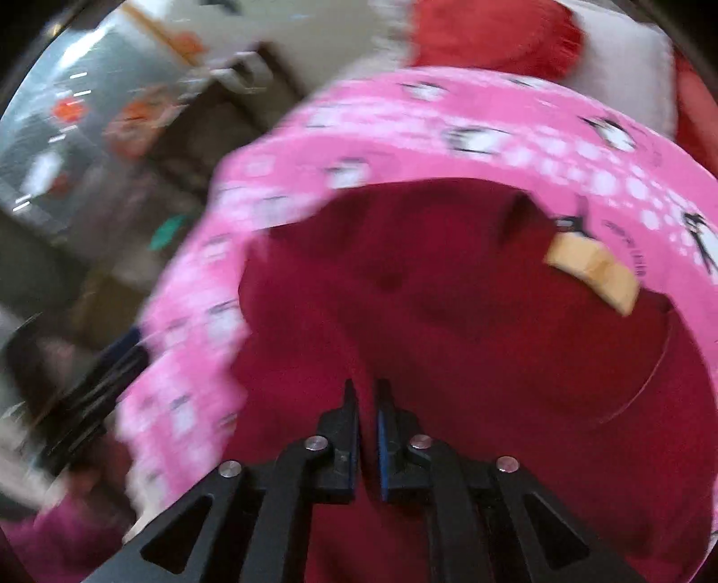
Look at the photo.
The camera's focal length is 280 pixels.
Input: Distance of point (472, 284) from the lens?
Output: 13.3 centimetres.
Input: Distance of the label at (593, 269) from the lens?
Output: 8.5 centimetres.
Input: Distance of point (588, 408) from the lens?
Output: 8.7 centimetres.
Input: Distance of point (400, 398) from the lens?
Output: 12.8 centimetres.
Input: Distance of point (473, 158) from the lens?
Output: 15.8 centimetres.
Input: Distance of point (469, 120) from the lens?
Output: 17.9 centimetres.
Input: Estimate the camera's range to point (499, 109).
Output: 16.7 centimetres.
